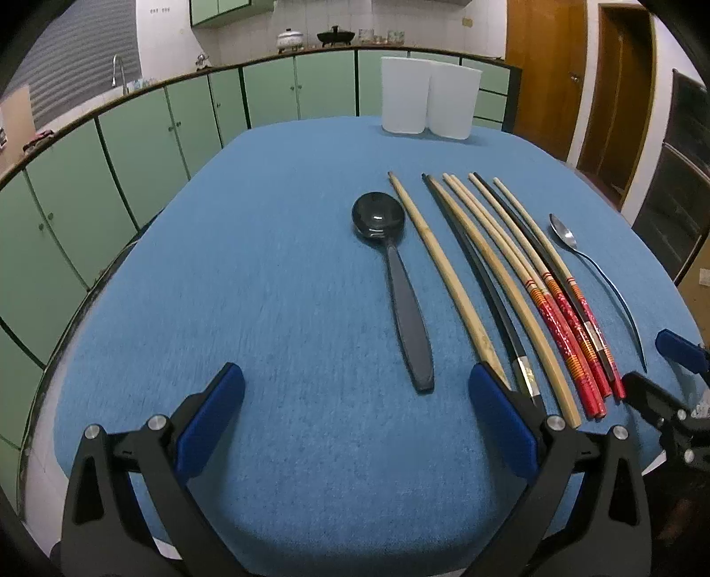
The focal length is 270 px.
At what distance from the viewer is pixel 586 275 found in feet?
0.502

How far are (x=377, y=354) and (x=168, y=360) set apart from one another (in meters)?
0.111

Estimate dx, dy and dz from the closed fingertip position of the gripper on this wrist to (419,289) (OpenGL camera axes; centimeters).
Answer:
(3.4, 3.6, -1.6)

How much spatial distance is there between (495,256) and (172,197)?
1.703 meters

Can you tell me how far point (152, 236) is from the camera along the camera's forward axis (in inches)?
7.94

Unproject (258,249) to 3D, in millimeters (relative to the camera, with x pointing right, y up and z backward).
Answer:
(-67, 28, -175)

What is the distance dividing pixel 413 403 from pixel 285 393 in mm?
54

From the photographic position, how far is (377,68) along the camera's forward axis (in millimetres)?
1459

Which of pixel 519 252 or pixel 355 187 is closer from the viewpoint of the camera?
pixel 519 252

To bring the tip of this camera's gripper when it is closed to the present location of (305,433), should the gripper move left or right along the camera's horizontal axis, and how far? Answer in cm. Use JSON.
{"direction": "left", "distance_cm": 2.0}

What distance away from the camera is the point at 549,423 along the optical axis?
0.201ft

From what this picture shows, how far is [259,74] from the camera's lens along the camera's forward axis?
1.549 meters

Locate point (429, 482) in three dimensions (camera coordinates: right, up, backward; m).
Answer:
(0.027, -0.072, -0.081)

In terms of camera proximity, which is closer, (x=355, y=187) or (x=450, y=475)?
(x=450, y=475)

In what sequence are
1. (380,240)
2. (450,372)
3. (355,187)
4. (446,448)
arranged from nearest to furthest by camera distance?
1. (446,448)
2. (450,372)
3. (380,240)
4. (355,187)

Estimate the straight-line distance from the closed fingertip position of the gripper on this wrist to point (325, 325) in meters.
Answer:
0.024

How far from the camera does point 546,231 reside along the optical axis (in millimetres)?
189

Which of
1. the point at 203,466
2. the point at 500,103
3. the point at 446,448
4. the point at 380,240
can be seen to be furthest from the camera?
the point at 500,103

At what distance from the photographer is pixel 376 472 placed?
0.280 feet

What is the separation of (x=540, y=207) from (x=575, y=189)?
0.477 ft

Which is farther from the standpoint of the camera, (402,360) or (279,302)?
(279,302)

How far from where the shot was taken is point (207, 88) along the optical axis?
1.261 meters

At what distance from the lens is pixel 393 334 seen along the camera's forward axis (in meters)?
0.128

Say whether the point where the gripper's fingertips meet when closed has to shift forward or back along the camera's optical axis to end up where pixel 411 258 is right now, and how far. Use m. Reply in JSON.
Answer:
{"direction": "forward", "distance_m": 0.033}

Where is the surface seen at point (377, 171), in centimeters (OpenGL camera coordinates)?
(2.1, 12.0, -25.5)

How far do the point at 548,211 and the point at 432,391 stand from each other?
0.227 metres

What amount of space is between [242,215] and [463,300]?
18.1cm
